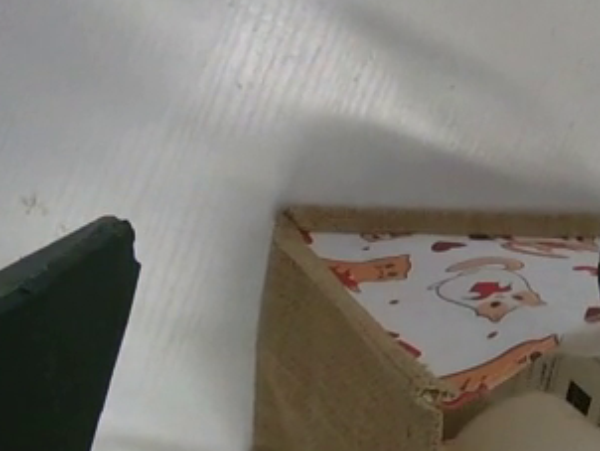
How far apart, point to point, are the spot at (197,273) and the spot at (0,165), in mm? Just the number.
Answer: 94
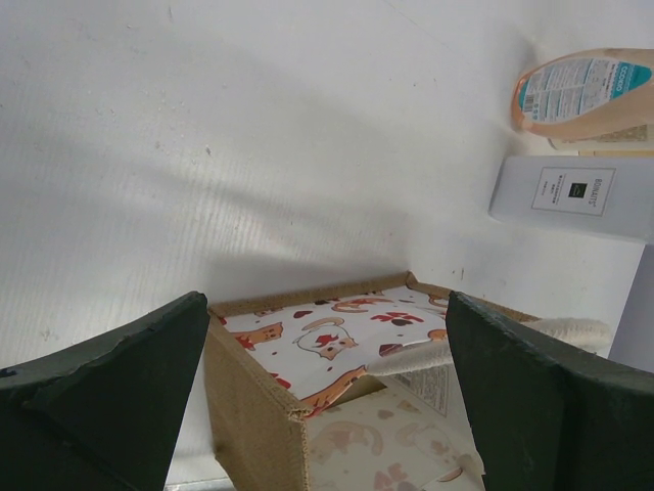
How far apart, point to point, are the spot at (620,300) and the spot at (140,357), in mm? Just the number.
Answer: 861
